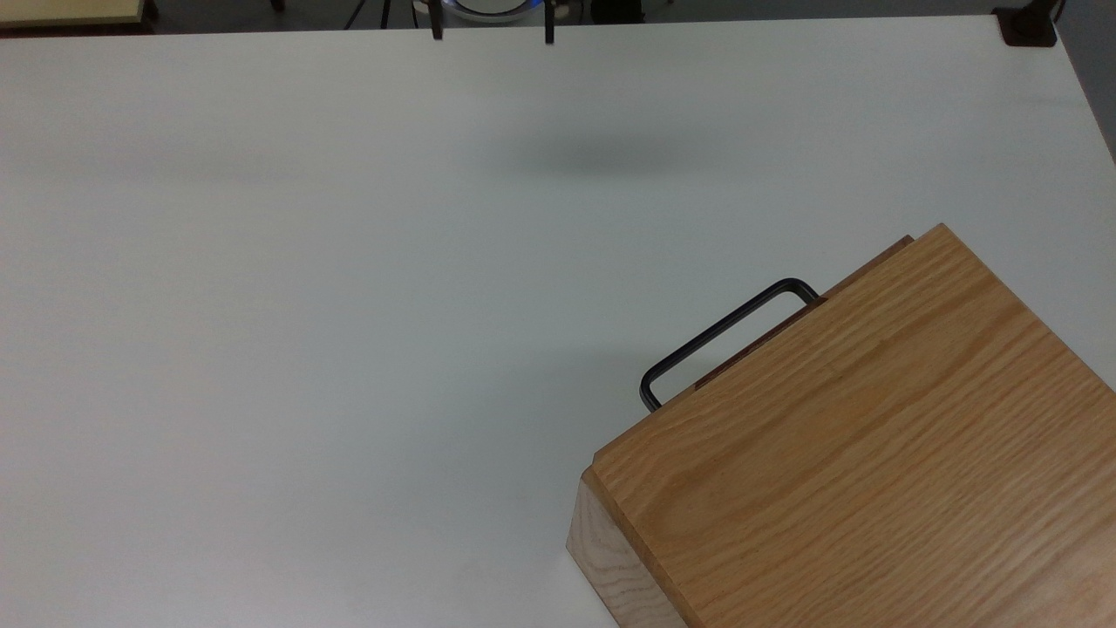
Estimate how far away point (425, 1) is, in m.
0.616
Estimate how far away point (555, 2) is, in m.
0.607
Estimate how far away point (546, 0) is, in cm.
60.7
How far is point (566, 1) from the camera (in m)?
0.613
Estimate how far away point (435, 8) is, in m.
0.622
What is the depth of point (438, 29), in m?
0.642
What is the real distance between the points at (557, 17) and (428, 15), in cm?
10.5
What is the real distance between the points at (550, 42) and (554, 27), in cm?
1.3
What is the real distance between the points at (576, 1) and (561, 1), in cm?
1.2
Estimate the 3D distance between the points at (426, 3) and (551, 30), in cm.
10.2
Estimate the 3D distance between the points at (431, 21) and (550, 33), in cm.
9.9
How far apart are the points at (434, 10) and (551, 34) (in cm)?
9.6
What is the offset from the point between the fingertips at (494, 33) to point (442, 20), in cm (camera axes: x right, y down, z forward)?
-4.3, -0.8, -0.8
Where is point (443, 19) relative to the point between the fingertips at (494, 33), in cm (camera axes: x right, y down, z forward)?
-4.3, -1.1, -0.3
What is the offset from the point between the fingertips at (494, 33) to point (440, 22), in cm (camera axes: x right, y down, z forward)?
-4.4, -0.5, -1.3
